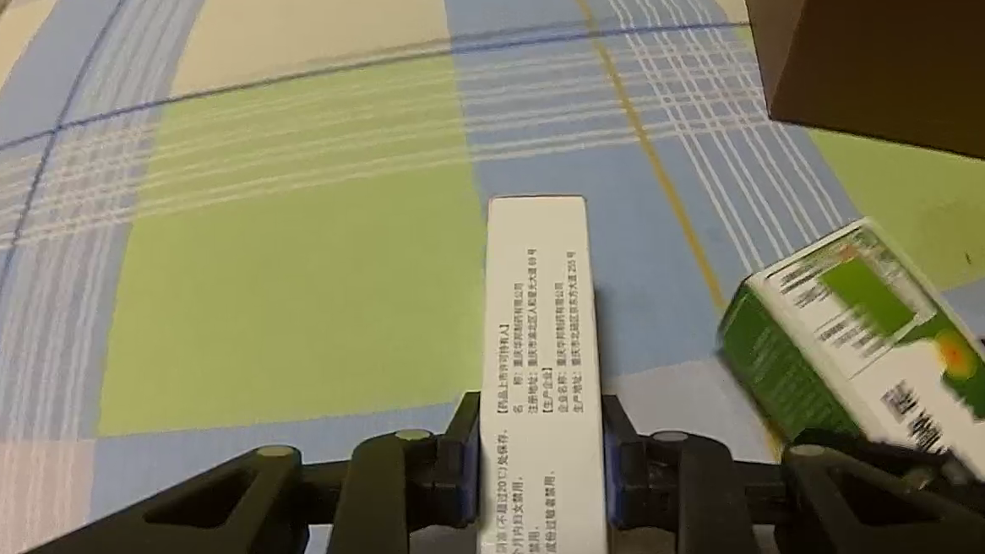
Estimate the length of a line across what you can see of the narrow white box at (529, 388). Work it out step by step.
Actual size ≈ 2.5 cm
Edges: (482, 388), (600, 388)
Apparent size = 600 - 482 = 118 px
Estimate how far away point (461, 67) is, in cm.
28.0
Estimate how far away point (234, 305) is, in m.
0.20
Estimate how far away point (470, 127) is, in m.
0.26
